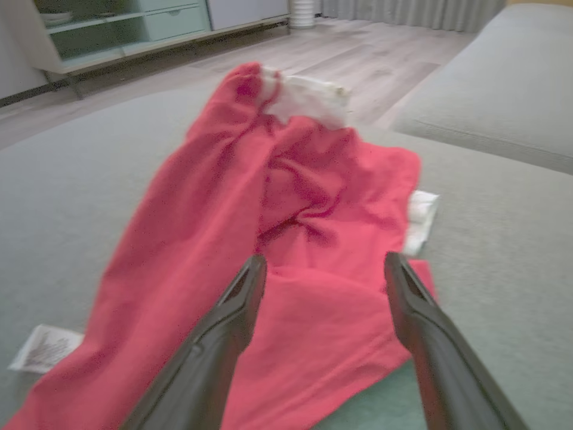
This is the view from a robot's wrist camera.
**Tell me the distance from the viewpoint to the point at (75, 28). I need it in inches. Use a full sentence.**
The distance from the camera to the point at (75, 28) is 66.1 in.

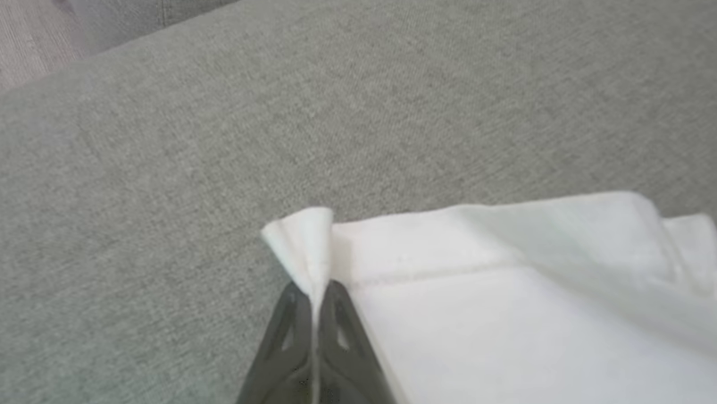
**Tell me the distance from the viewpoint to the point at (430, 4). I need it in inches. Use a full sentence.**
The distance from the camera to the point at (430, 4) is 6.4 in.

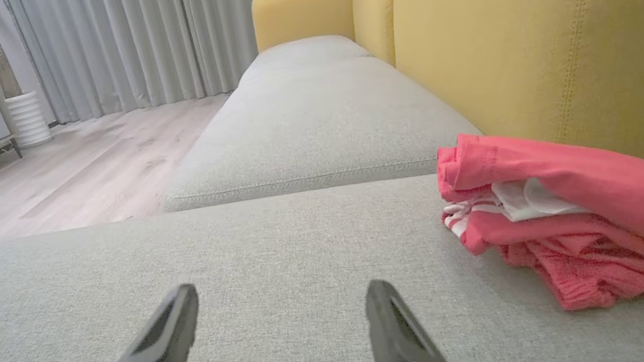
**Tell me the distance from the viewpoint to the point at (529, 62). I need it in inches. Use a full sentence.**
The distance from the camera to the point at (529, 62) is 24.6 in.

